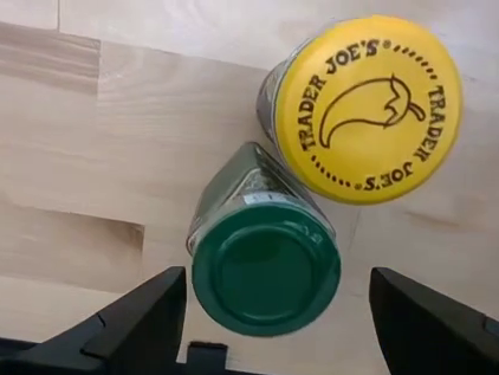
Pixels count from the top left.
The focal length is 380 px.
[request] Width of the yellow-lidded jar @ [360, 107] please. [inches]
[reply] About 1.8 inches.
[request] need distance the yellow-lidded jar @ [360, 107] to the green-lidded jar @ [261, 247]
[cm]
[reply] About 4.5 centimeters.
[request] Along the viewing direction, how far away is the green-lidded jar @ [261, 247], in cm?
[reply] About 10.8 centimeters.
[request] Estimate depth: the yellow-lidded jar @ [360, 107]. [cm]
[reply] About 9.6 centimeters.
